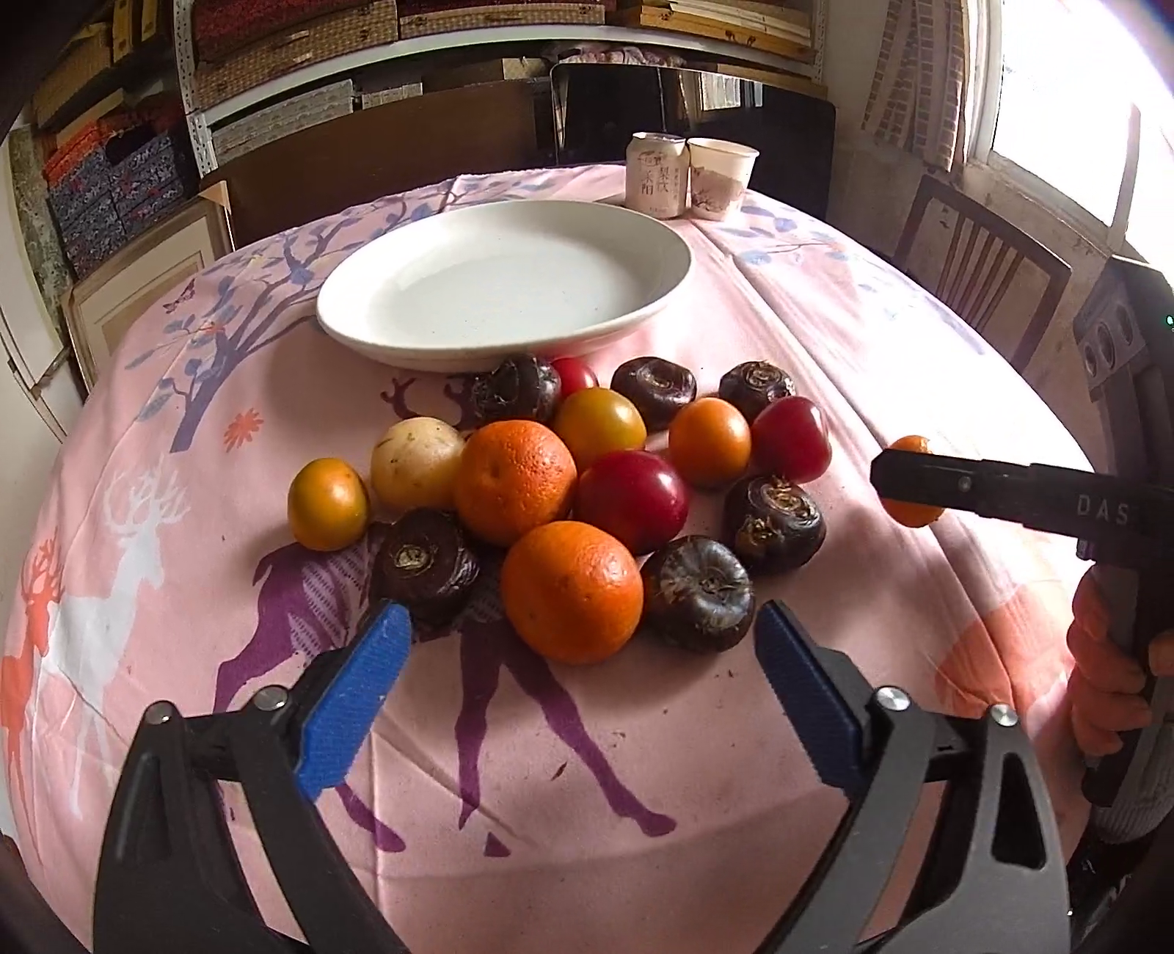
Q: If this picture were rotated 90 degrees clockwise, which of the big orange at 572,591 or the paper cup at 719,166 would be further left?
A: The big orange.
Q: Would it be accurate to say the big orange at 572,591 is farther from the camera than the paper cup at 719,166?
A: No.
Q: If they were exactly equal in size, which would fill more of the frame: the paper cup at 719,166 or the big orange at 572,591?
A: The big orange.
